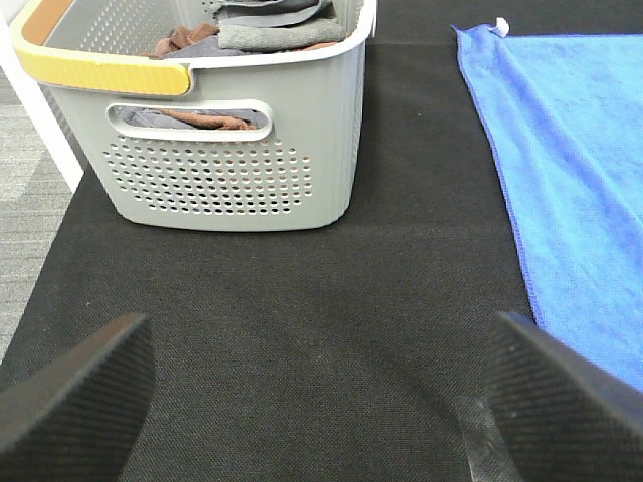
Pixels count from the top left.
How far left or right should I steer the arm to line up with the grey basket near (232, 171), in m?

left: 0.067 m

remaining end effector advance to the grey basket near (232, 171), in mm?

~291 mm

